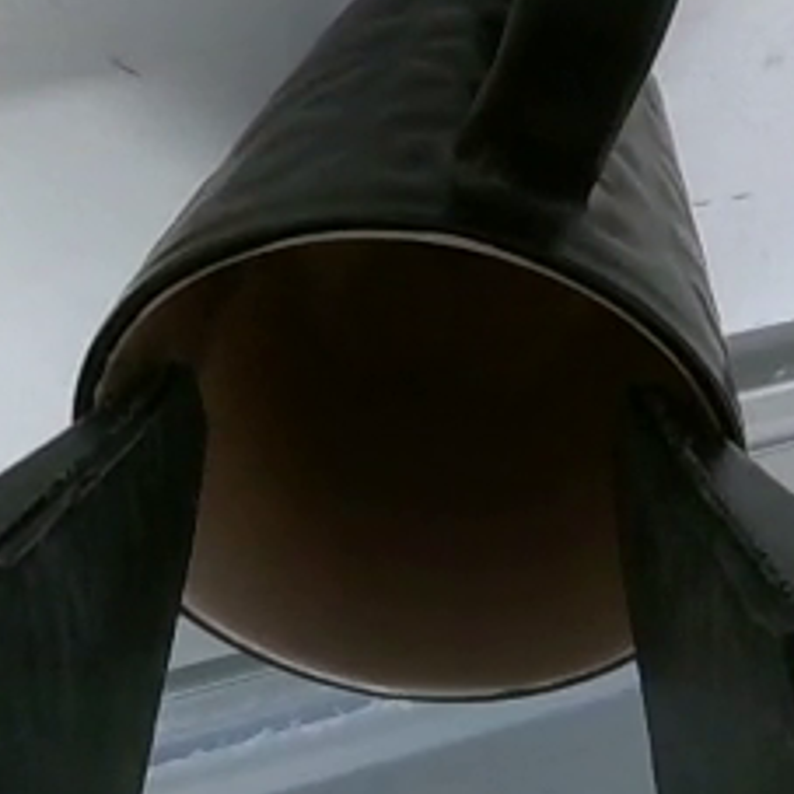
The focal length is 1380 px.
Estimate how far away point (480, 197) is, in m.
0.127
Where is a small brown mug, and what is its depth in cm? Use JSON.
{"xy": [456, 309], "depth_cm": 18.7}
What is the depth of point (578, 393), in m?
0.175
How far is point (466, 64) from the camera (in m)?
0.152
